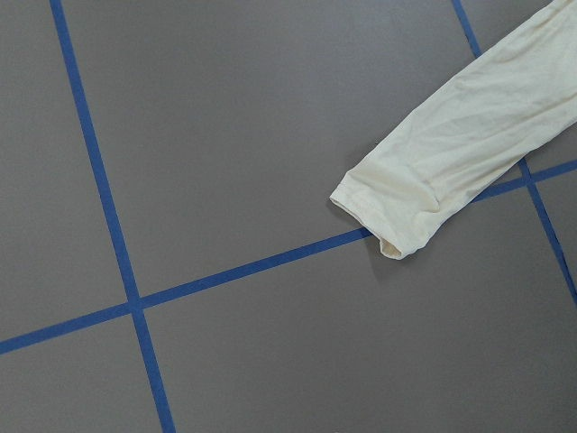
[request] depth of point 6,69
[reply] Point 6,69 has a depth from the camera of 0.380m.
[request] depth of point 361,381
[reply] Point 361,381 has a depth from the camera of 0.372m.
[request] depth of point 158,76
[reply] Point 158,76 has a depth from the camera of 0.397m.
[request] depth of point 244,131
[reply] Point 244,131 has a depth from the camera of 0.398m.
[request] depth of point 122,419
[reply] Point 122,419 has a depth from the camera of 0.342m.
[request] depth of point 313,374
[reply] Point 313,374 has a depth from the camera of 0.367m.
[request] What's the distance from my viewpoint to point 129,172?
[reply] The distance from the camera to point 129,172 is 0.378m.
